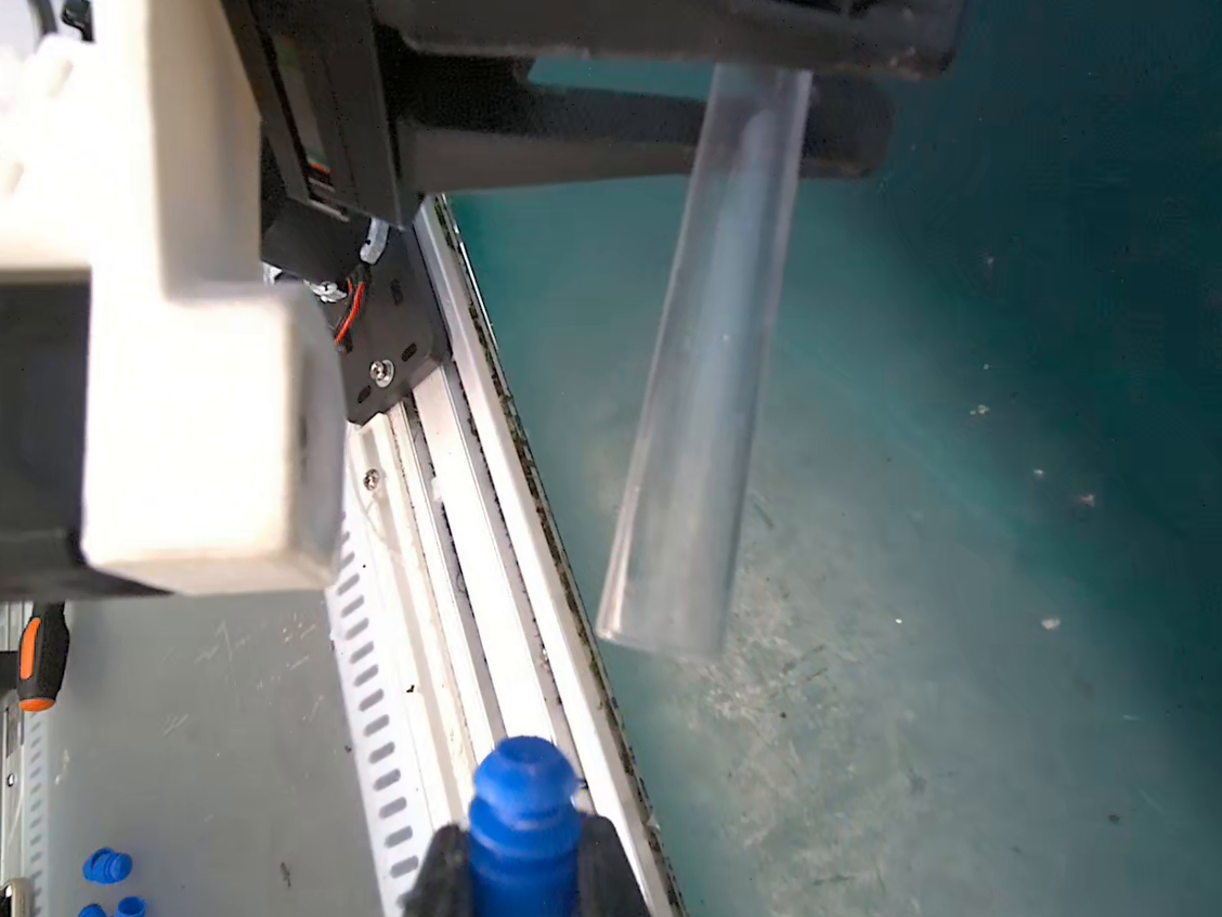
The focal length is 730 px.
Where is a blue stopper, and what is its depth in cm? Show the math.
Position in the image: (523, 816)
Edges: (470, 855), (576, 855)
Size in the image = 576 - 470 = 106 px
Physical size ~ 1.2 cm
Depth = focal length * physical size / size in the image = 730 * 1.2 / 106 = 8.3 cm
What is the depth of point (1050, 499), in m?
0.19
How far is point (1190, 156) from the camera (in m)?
0.19
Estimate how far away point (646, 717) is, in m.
0.25
